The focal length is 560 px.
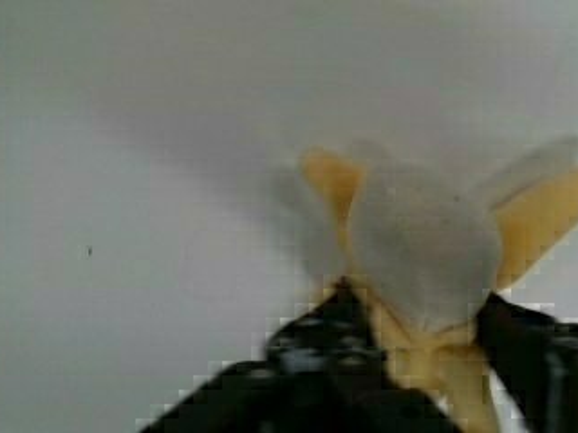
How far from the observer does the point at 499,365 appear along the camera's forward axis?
0.152m

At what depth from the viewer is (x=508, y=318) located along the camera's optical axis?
14.6 cm

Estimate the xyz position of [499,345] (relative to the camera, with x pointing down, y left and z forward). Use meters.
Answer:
(0.036, -0.058, 0.153)

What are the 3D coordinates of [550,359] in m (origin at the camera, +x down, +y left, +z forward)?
(0.031, -0.057, 0.121)

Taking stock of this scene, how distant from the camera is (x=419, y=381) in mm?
159

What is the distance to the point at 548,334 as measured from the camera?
0.423 feet

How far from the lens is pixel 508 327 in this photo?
144mm

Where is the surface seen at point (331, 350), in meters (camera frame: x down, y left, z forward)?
(0.029, -0.009, 0.122)

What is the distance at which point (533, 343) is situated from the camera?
0.129 m

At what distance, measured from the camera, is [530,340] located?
0.132 m

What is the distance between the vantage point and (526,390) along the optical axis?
13.4 cm

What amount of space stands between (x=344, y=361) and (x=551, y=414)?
0.049 metres

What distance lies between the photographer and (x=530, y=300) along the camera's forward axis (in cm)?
17.5
